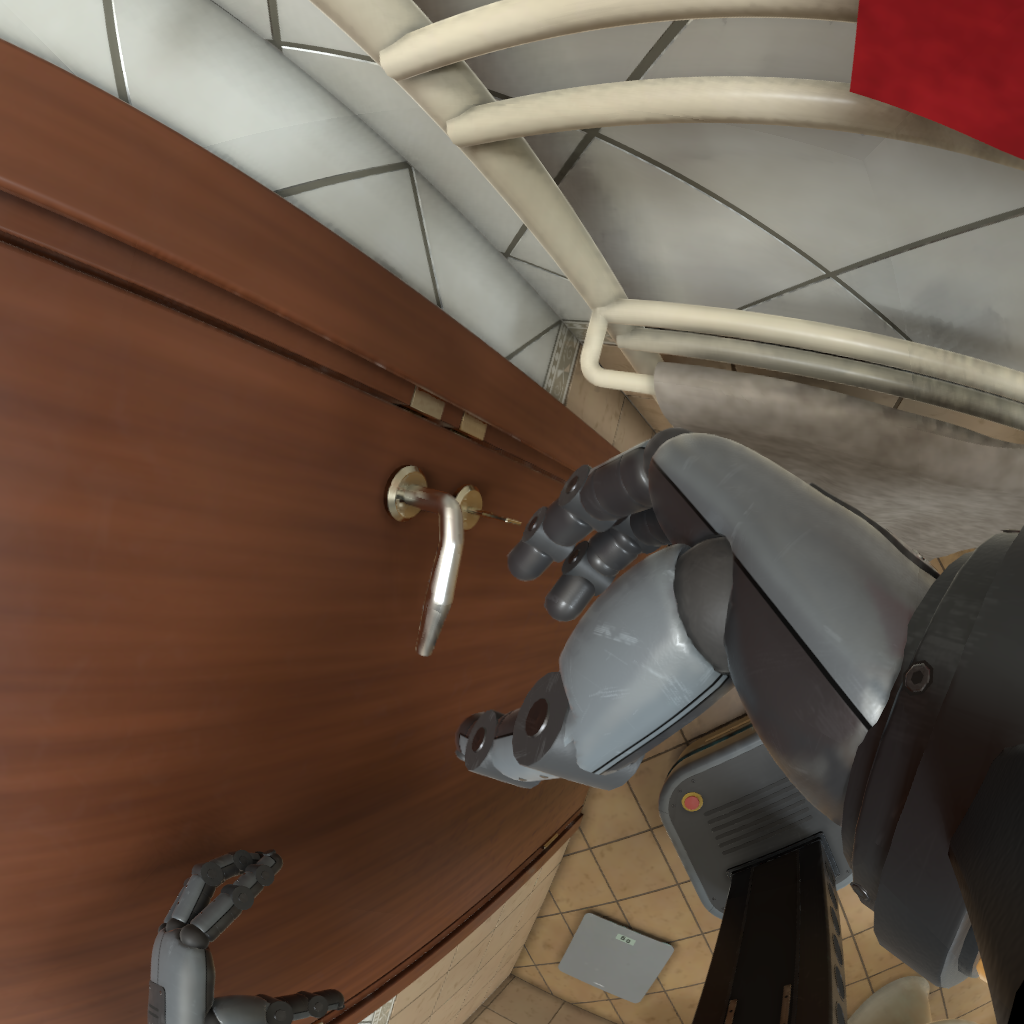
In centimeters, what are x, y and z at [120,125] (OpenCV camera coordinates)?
(-18.4, -18.2, 14.5)

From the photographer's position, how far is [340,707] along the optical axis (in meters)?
0.399

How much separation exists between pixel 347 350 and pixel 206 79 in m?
0.204

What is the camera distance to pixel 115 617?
0.223 metres

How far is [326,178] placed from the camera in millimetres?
270

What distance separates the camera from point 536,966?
1279mm

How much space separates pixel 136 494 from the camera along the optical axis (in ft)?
0.738

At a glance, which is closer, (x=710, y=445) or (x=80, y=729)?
(x=710, y=445)

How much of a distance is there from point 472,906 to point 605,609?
1.032 metres

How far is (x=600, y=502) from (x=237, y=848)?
0.401m

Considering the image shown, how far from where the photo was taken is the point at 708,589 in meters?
0.080

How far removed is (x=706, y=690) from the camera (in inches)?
3.24

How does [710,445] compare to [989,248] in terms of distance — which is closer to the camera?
[710,445]

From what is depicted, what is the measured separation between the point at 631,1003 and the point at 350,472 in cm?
184.4

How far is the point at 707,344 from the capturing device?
0.371 m

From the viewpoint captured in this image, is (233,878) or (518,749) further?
(233,878)

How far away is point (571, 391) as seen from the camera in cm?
63.1

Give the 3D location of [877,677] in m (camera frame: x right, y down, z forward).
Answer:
(0.043, 0.019, 0.049)

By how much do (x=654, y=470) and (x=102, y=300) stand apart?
25.7 cm

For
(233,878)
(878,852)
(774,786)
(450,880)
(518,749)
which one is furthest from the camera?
(774,786)

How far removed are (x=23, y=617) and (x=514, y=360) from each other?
46.2 centimetres

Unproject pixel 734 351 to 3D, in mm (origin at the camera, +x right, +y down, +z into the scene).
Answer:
(171, -123, 361)

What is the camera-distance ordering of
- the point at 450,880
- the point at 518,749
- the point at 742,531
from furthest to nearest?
the point at 450,880 > the point at 518,749 > the point at 742,531
